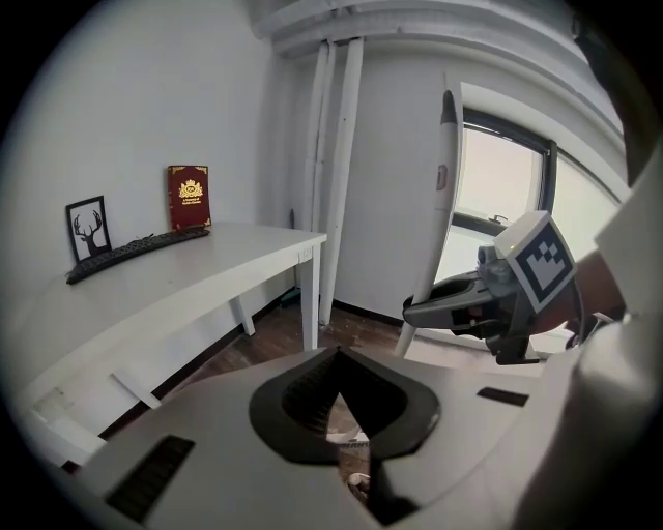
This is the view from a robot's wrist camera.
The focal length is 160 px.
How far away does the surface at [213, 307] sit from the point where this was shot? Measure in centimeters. 22.9
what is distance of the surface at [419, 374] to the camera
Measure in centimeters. 6.3
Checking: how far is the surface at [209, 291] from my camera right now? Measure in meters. 0.202
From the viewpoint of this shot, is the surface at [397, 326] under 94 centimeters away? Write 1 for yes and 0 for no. 0
